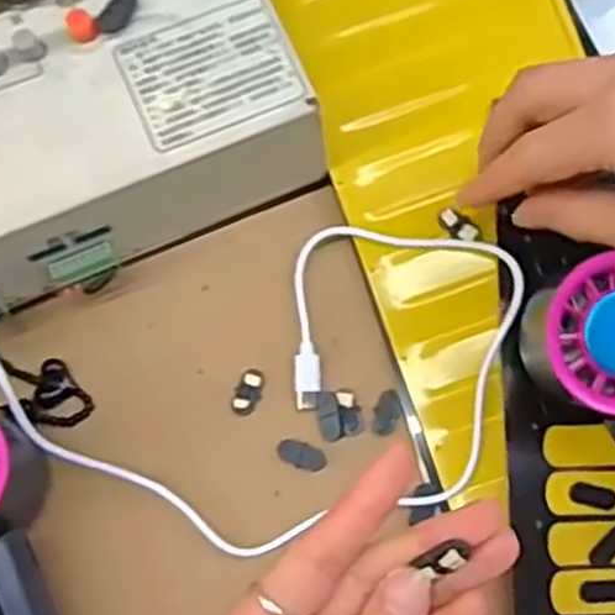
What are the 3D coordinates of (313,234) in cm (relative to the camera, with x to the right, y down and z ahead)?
(0.3, -3.0, 39.4)

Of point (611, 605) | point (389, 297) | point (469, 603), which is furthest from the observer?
point (389, 297)

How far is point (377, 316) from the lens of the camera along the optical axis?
381 millimetres

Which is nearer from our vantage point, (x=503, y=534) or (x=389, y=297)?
(x=503, y=534)

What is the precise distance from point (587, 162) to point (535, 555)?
151 millimetres

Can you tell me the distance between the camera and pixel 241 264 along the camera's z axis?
39.4cm

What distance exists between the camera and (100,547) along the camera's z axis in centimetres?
36.7

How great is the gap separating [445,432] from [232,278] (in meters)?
0.110

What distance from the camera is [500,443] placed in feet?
1.172

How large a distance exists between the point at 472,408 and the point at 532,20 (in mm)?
166

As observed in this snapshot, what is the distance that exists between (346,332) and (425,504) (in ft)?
0.256

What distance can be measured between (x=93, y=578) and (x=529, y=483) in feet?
0.581

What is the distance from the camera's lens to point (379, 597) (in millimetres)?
247

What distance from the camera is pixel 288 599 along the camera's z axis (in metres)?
0.243

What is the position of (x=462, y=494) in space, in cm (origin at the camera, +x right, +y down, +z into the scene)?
(6.2, 7.4, 35.5)

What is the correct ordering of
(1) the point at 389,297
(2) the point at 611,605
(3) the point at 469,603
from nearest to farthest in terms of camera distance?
(3) the point at 469,603
(2) the point at 611,605
(1) the point at 389,297

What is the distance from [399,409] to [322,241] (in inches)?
3.06

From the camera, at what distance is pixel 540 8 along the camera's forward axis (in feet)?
1.288

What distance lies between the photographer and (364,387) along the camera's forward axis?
37.4 centimetres

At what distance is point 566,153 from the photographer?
0.301 metres

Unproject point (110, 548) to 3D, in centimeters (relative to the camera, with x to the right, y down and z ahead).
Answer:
(-7.9, 9.7, 36.9)

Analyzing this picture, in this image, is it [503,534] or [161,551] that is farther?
[161,551]

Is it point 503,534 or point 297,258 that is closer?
point 503,534
